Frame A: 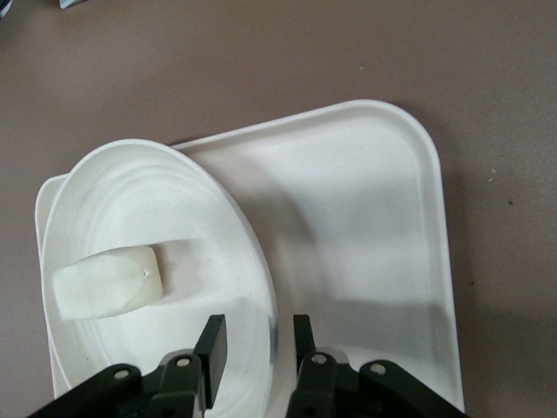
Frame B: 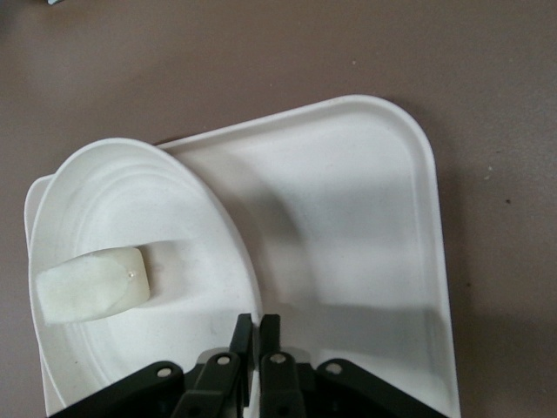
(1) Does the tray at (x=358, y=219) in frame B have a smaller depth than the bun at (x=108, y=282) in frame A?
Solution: Yes.
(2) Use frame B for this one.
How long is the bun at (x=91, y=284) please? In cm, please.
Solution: 6.1cm.
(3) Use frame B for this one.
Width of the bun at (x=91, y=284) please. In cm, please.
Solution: 3.5cm.
